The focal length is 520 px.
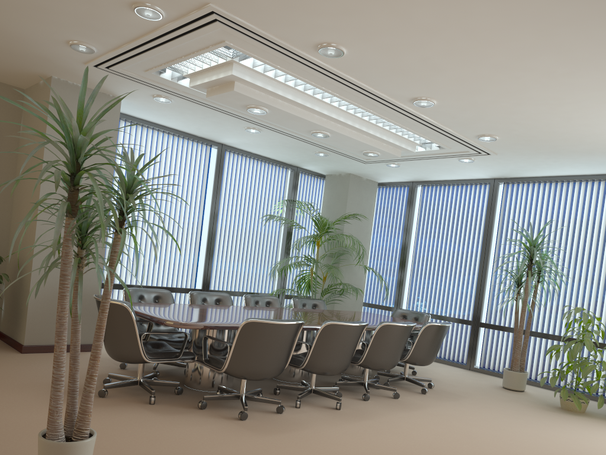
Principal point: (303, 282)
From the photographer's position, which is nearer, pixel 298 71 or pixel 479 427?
pixel 298 71

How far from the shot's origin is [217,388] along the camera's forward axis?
511 cm

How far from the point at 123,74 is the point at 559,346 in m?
5.69

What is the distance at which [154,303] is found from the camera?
5.51 m

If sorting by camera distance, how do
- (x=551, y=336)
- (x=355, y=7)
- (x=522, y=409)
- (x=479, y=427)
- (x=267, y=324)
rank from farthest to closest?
(x=551, y=336)
(x=522, y=409)
(x=479, y=427)
(x=267, y=324)
(x=355, y=7)

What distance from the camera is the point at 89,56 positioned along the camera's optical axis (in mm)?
4922

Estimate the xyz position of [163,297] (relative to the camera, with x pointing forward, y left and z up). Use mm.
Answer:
(6032, 1611, -162)

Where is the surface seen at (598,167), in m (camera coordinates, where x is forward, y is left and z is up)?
(6.77, -3.82, 1.49)

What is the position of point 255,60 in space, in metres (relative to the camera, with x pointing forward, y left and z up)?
(4.70, 0.43, 2.01)

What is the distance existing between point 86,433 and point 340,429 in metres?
2.39

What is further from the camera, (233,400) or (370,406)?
(370,406)

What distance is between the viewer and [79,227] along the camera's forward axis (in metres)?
2.47

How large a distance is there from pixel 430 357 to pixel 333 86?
3.25m

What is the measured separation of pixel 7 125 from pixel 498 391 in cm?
694

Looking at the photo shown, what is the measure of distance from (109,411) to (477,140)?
4.93m

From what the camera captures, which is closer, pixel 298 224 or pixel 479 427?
pixel 479 427

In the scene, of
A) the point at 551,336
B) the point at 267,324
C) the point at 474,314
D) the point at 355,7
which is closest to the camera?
the point at 355,7

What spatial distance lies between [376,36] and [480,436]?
3445 millimetres

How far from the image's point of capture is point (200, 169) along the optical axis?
7934 millimetres

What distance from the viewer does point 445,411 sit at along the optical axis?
214 inches

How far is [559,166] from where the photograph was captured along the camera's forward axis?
274 inches

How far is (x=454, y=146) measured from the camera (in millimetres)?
6573

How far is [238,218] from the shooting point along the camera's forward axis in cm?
859
